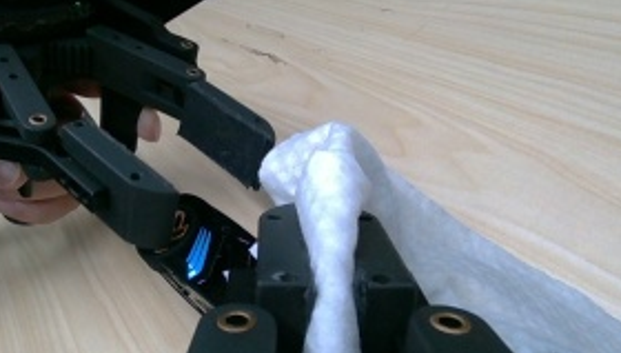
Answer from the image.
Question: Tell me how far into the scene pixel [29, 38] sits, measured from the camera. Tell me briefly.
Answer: Around 170 mm.

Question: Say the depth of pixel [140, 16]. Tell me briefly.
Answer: Depth: 197 mm.

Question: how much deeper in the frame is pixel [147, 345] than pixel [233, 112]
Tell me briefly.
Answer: About 28 mm further away.

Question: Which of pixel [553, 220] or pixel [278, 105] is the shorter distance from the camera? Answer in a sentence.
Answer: Pixel [553, 220] is nearer.

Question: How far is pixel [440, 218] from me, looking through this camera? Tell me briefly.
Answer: About 177 mm.

